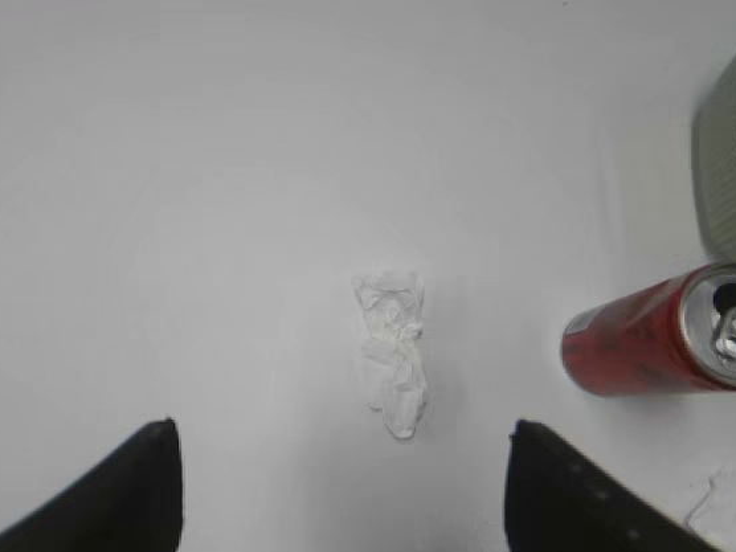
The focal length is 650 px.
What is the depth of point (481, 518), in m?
0.394
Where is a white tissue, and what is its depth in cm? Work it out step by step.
Location: (389, 297)
Edges: (386, 272), (404, 438)
Size in the image = sqrt((404 - 386)**2 + (438 - 272)**2) = 167 px
Physical size ~ 10.1 cm
Distance from the camera = focal length * physical size / size in the image = 650 * 10.1 / 167 = 39.3 cm
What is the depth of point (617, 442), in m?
0.402
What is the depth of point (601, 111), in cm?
44.7
